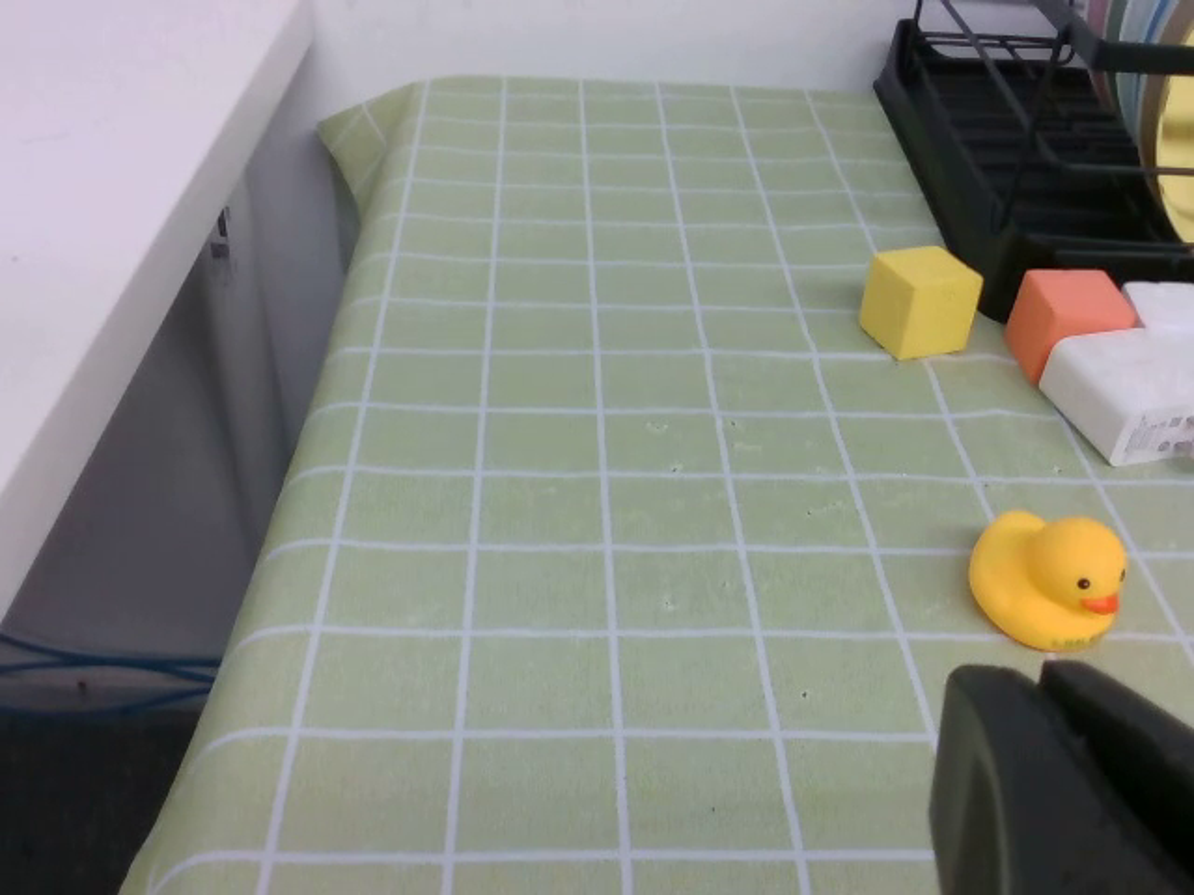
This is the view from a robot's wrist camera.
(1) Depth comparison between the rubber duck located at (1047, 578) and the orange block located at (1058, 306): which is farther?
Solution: the orange block
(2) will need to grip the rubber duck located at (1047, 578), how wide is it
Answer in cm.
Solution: around 5 centimeters
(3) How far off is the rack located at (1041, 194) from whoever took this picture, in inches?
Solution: around 22 inches
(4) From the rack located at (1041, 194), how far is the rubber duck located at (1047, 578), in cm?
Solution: around 27 centimeters
